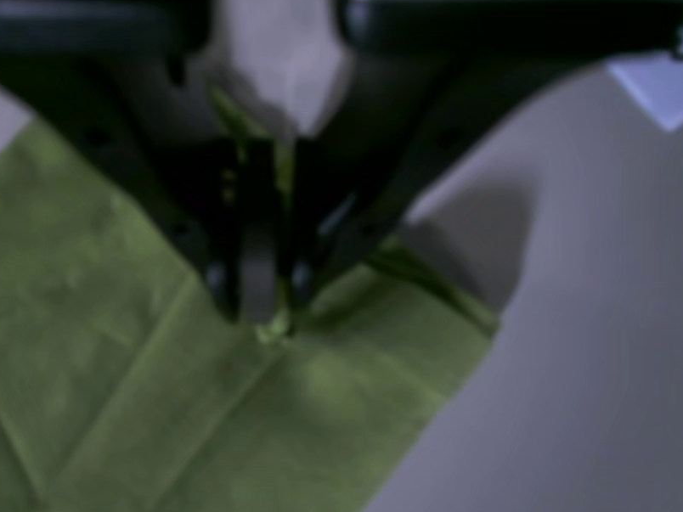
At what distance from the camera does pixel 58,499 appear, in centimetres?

The depth is 13.0 cm.

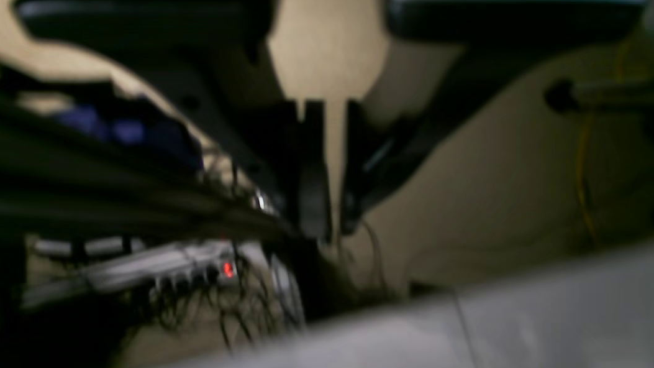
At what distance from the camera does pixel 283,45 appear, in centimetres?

The depth is 89.8 cm.

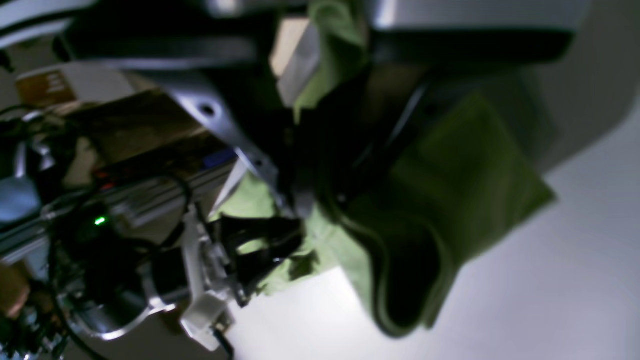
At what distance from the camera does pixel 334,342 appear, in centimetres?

The depth is 39.6 cm.

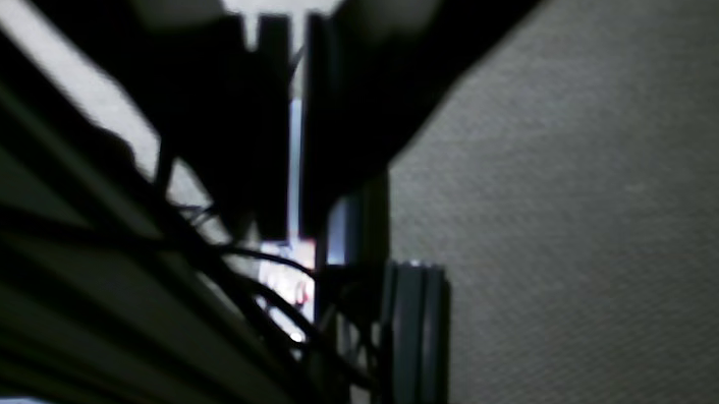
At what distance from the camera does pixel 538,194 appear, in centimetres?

The depth is 64.8 cm.

